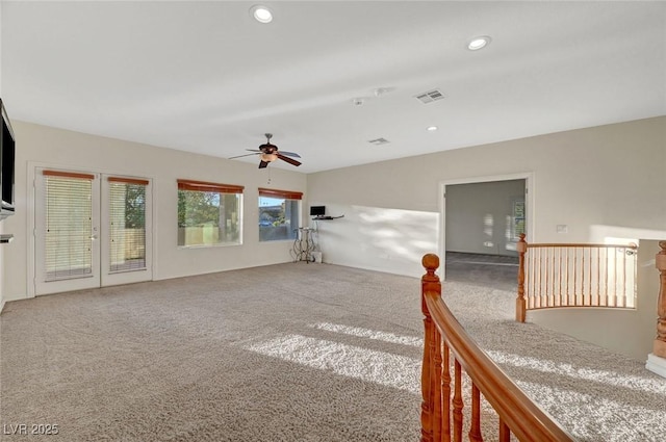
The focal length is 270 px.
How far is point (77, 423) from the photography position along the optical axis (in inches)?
65.9

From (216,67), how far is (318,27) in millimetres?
1133

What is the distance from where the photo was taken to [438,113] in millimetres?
3674

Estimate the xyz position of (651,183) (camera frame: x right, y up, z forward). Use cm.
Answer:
(435, 51, 375)

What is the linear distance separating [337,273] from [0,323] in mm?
5090

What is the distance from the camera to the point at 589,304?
151 inches

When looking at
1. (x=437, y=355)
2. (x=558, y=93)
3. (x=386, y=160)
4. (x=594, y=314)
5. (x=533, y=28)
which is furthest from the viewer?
(x=386, y=160)

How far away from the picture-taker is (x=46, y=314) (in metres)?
3.47

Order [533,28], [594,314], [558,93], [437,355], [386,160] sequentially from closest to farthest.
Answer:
[437,355] → [533,28] → [558,93] → [594,314] → [386,160]

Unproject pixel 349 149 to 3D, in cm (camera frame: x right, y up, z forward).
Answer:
(33, 146, 558)

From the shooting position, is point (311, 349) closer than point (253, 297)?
Yes

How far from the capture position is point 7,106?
3475 millimetres

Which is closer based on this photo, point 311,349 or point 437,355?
point 437,355

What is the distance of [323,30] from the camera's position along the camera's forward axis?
2.07 meters

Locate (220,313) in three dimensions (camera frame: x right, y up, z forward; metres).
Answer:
(-1.48, -1.21, 3.59)

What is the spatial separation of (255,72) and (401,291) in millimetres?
3932

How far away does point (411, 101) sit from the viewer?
130 inches

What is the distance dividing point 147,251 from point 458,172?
6.31 meters

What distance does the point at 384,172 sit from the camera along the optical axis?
6.61 metres

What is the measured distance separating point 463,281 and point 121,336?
18.2 ft

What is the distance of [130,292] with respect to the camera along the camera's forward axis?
4.50 m

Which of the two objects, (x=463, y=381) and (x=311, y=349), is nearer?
(x=463, y=381)

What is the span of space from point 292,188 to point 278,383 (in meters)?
6.31
